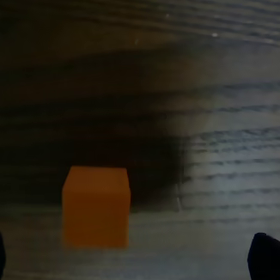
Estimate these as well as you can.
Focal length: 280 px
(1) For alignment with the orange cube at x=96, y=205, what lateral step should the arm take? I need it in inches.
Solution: left: 0.4in
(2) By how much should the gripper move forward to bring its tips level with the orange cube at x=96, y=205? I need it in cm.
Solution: about 1.1cm
